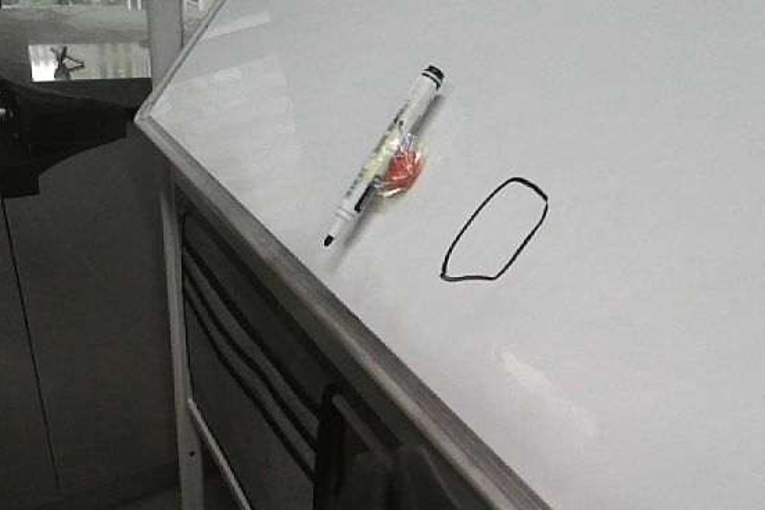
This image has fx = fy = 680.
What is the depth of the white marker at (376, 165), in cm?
44.1
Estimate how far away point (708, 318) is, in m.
0.292
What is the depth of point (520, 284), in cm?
36.2
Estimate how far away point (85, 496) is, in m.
1.287
